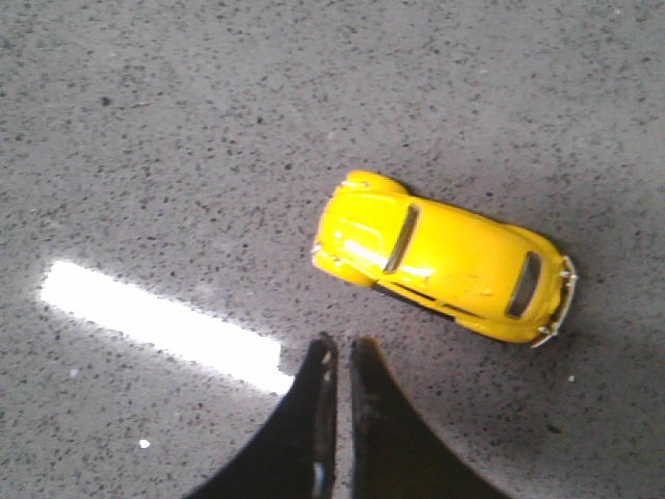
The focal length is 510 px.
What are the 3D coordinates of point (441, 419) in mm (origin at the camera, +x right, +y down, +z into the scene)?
(45, 79, 222)

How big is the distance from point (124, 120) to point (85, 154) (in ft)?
0.082

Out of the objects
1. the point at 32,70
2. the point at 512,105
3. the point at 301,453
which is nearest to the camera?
the point at 301,453

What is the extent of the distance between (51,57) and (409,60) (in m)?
0.180

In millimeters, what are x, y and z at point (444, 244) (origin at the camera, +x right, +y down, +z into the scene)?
(41, 2, 193)

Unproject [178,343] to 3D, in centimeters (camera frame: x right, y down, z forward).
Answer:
(-7.4, 4.9, 23.7)

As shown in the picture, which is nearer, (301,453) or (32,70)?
(301,453)

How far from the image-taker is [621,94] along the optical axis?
9.15 inches

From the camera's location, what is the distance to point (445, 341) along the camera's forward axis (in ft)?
0.742

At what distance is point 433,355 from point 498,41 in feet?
0.488

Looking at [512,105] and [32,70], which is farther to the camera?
[32,70]

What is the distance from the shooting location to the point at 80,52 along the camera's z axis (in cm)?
25.8

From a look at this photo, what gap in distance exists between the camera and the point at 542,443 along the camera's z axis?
21.7 cm

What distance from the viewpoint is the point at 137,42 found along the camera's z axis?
0.840 ft

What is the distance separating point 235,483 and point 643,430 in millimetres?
211

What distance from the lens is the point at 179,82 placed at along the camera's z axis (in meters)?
0.252

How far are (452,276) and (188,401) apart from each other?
0.438 feet

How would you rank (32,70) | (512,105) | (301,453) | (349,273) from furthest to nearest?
(32,70) > (512,105) > (349,273) > (301,453)

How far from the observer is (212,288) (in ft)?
0.784

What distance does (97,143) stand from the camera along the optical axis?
0.251 m

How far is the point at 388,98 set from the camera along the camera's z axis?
24.2 centimetres

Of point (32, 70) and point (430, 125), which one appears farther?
point (32, 70)

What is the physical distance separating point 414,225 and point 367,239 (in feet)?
0.066
